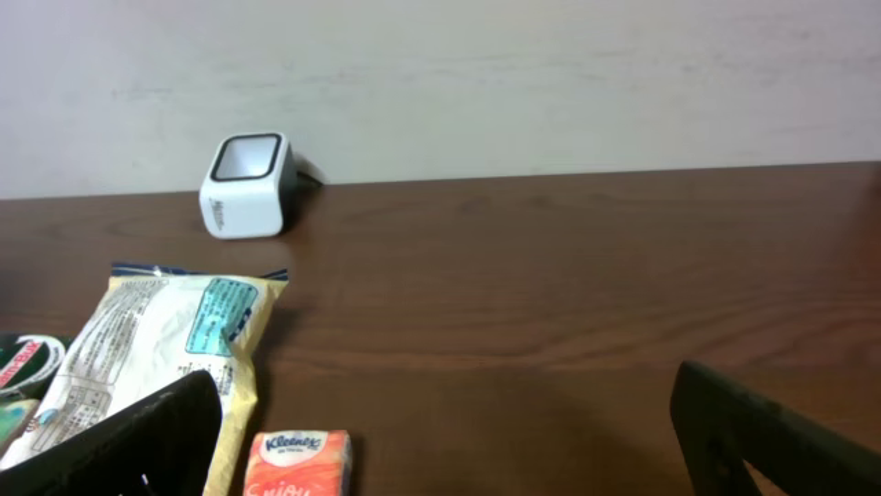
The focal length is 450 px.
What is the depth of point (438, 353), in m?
0.334
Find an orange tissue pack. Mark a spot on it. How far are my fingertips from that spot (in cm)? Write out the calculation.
Where the fingertips would meet: pixel (435, 410), depth ~ 9.5 cm
Orange tissue pack: pixel (298, 459), depth ~ 22.7 cm
Ahead = object depth - fingertip depth = 22.7 - 9.5 = 13.2 cm
Right of the fingertips ~ -7.1 cm
Down from the fingertips ~ 7.4 cm
Total distance = sqrt(ahead**2 + right**2 + down**2) = sqrt(13.2**2 + (-7.1)**2 + 7.4**2) = 16.7 cm
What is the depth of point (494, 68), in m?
0.537
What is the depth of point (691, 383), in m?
0.089
